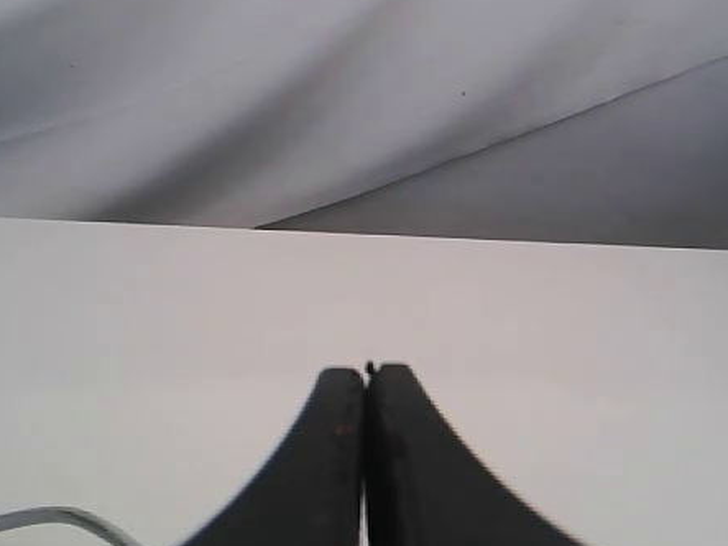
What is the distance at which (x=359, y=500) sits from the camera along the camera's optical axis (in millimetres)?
87

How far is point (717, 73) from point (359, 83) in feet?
1.331

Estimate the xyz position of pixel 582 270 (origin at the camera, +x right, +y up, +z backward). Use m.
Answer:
(0.178, 0.002, -0.661)

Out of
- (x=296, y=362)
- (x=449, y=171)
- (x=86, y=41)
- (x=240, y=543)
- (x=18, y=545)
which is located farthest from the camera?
(x=449, y=171)

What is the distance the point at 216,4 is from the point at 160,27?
63 mm

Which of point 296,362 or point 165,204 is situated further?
point 165,204

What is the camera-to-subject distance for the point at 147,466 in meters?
0.425

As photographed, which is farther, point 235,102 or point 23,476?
point 235,102

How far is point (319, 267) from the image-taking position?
0.637 metres

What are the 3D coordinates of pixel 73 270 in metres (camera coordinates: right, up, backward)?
(-0.218, 0.002, -0.607)

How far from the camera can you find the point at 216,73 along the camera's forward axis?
2.812ft

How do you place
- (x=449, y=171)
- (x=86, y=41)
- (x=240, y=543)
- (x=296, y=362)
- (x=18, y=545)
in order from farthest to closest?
1. (x=449, y=171)
2. (x=86, y=41)
3. (x=296, y=362)
4. (x=18, y=545)
5. (x=240, y=543)

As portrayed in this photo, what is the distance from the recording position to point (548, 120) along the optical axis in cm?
92.3

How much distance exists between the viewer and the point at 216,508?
1.316ft

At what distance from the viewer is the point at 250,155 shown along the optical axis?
90.2cm

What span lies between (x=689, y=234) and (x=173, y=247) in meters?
0.656

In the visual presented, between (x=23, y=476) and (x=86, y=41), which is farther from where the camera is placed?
(x=86, y=41)

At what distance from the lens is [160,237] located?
66.4cm

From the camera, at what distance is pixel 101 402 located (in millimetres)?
470

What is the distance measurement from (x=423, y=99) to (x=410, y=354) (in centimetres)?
44.0

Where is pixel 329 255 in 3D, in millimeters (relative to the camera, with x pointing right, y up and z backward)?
(-28, 14, -656)

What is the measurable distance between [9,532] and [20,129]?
59.1cm

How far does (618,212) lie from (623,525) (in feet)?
2.071
